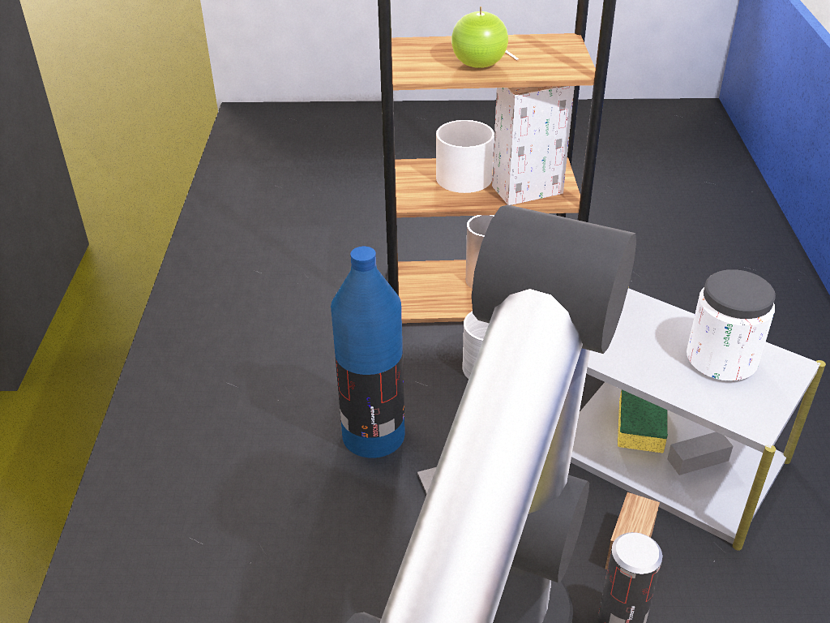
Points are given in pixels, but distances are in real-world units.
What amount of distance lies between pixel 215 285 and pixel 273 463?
16.81 inches

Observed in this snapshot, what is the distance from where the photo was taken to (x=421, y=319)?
4.850 ft

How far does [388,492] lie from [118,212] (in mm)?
2068

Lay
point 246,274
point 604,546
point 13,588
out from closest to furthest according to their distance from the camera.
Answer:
point 604,546
point 246,274
point 13,588

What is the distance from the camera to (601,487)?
1.213 metres

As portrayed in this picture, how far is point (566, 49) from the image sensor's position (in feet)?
4.279

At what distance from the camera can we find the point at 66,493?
2.067 m

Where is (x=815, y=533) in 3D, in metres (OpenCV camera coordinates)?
(0.502, 0.278, 1.152)

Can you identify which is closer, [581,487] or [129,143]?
[581,487]

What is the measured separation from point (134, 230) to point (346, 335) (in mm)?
1953

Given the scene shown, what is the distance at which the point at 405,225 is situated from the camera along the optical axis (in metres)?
1.703

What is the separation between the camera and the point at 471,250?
1.493 m

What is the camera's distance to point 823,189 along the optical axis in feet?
5.080

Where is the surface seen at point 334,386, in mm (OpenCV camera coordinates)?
(-120, 112, 1369)

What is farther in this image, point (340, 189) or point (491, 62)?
point (340, 189)

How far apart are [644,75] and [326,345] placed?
1070mm

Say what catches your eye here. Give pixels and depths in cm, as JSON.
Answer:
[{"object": "sponge", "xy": [641, 424], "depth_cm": 123.8}, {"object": "can", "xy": [630, 579], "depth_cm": 96.6}]

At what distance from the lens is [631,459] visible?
1236 millimetres
